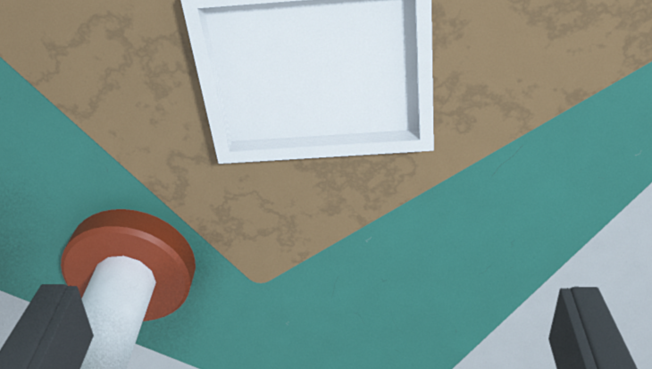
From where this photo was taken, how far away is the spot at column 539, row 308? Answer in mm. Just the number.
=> 1526
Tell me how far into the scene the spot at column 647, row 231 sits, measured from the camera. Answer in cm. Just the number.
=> 139.0
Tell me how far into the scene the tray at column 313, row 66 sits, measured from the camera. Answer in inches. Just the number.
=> 16.2
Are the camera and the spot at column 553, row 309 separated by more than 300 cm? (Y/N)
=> N.
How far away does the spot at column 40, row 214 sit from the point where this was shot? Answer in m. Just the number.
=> 0.491
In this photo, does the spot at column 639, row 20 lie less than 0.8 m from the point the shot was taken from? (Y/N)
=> Y.
